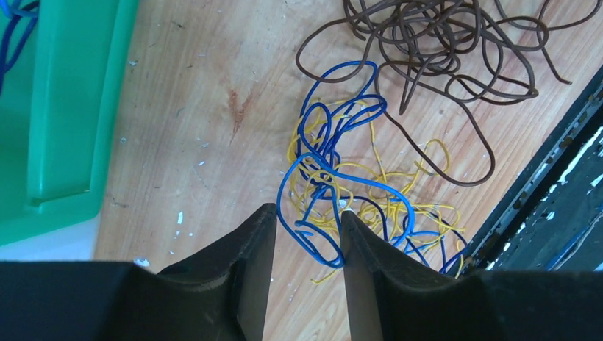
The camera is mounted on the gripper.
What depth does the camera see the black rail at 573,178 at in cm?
24.1 centimeters.
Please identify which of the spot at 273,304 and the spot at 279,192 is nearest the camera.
The spot at 279,192.
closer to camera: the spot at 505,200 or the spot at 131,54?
The spot at 131,54.
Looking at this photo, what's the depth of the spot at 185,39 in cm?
15.1 centimeters.
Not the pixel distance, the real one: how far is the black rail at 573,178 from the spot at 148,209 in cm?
30.7 centimeters.
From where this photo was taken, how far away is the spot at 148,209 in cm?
18.5 centimeters.
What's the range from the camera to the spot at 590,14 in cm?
18.2 centimeters.
